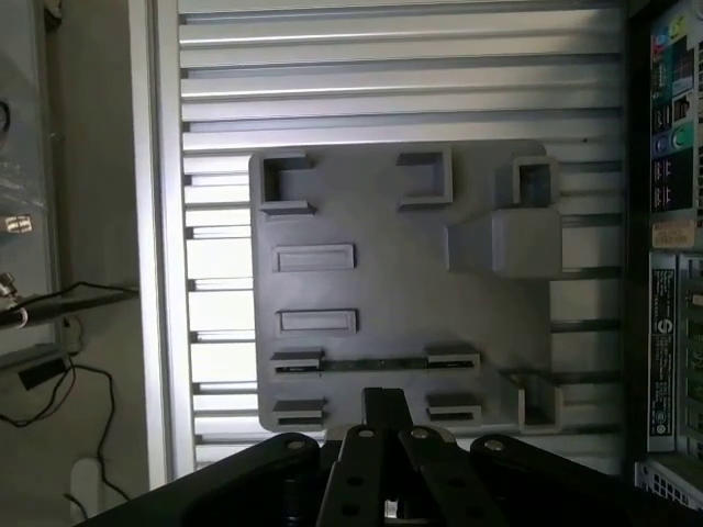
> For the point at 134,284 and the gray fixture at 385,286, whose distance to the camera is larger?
The point at 134,284, I'd say.
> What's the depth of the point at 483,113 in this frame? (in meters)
Around 0.319 meters.
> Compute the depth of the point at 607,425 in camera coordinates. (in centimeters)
Maybe 32.5 centimeters.
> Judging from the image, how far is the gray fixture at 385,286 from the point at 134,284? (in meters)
The distance is about 1.029 meters.
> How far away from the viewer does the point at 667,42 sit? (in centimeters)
Approximately 28.0 centimeters.
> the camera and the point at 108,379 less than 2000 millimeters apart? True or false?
True
